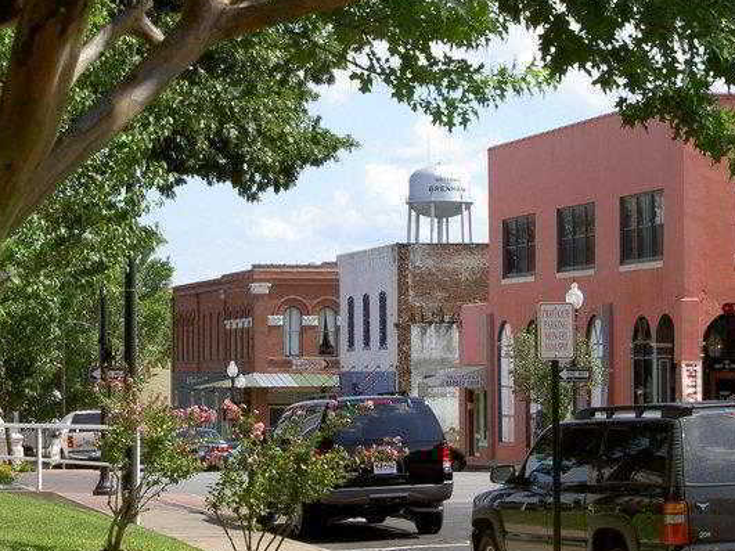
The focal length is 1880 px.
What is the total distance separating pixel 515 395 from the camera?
185ft

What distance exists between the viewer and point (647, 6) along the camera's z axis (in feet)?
37.9

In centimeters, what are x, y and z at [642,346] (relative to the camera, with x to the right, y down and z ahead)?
(728, 188, 5010)

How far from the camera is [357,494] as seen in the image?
2611cm

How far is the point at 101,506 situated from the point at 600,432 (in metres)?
14.4

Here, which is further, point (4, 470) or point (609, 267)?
point (609, 267)

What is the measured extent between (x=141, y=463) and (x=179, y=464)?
3.51 ft

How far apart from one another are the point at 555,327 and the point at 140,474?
11.7m

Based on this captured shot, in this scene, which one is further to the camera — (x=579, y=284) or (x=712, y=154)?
(x=579, y=284)

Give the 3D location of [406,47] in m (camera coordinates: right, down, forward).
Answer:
(0.27, -1.61, 13.32)

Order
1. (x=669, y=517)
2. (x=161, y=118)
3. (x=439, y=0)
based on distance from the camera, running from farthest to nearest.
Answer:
(x=161, y=118)
(x=669, y=517)
(x=439, y=0)

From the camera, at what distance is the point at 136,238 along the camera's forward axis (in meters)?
31.3

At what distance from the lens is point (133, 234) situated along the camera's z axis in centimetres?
3108

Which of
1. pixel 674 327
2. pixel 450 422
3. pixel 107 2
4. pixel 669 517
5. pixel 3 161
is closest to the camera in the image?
pixel 3 161

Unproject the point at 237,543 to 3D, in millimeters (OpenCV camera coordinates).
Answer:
(-1580, 3252, 22854)

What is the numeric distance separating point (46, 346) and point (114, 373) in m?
7.13

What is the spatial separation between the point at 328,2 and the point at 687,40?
522 cm

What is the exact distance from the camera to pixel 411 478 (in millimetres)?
26432

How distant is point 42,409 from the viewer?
229ft

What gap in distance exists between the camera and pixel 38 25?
13.9ft

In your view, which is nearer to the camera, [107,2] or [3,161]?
[3,161]

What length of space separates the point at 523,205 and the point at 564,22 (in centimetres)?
4565

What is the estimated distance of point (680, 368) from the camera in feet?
156
